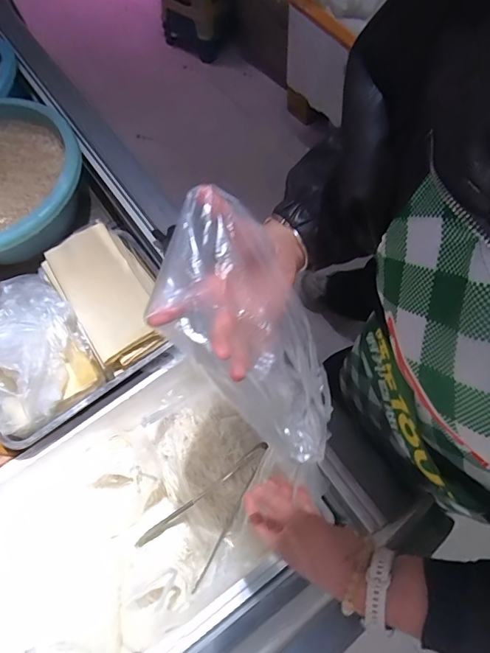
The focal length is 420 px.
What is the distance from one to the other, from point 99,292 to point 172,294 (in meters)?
0.461

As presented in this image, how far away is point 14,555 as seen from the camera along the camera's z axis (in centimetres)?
75.2

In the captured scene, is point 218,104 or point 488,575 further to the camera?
point 218,104

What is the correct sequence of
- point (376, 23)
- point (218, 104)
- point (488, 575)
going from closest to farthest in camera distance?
point (376, 23) < point (488, 575) < point (218, 104)

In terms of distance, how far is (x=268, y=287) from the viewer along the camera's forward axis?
15.56 inches

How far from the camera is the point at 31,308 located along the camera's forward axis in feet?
2.482

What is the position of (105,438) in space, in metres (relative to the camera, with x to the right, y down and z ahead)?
(-0.284, 0.230, 0.865)

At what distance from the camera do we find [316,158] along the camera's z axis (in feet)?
1.452

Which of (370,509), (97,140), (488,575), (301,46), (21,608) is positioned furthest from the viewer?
(97,140)

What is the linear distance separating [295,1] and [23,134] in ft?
2.968

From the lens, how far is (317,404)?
43.5cm

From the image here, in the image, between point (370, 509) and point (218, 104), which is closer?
point (370, 509)

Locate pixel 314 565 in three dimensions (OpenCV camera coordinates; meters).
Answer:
(0.064, 0.221, 0.390)

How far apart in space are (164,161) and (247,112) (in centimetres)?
47.7

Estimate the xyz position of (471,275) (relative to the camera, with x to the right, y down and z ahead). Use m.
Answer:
(0.127, -0.029, 0.238)

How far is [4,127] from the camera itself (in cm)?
91.4

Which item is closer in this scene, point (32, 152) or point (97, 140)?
point (32, 152)

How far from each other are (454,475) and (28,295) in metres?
0.754

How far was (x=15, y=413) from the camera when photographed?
67.9 cm

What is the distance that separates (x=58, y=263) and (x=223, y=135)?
4.884ft

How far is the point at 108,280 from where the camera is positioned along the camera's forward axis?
778 millimetres

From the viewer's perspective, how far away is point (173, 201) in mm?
1896

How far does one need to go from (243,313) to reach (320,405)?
151 millimetres
